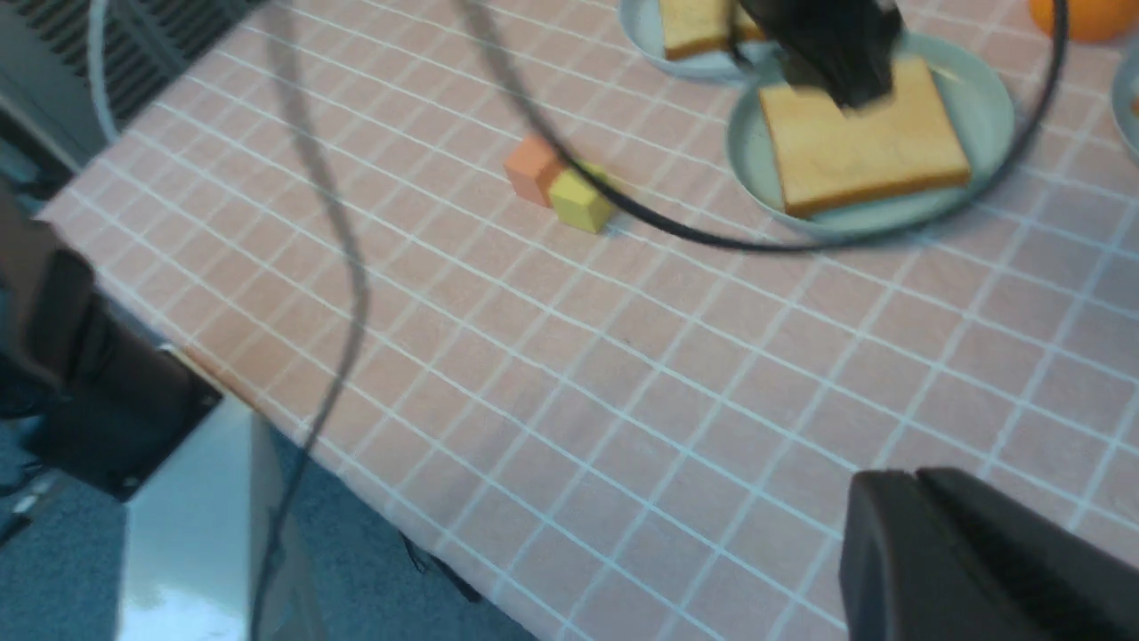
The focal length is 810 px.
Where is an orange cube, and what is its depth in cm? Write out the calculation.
Position in the image: (531, 166)
Edge pixels: (522, 197), (542, 139)
Size in the image = √((542 - 522)² + (197 - 139)²) = 61 px
Actual size ≈ 4.6 cm
Depth = focal length · actual size / size in the image = 810 · 4.6 / 61 = 61.1 cm
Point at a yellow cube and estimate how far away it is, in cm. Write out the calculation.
Position in the image: (583, 210)
Edge pixels: (553, 182), (602, 227)
Size in the image = √((602 - 553)² + (227 - 182)²) = 67 px
Actual size ≈ 4.8 cm
Depth = focal length · actual size / size in the image = 810 · 4.8 / 67 = 58.0 cm
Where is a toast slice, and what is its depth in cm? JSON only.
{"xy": [879, 152], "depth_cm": 54.0}
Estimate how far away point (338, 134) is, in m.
0.734
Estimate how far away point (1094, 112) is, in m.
0.537
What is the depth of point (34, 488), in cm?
53.8
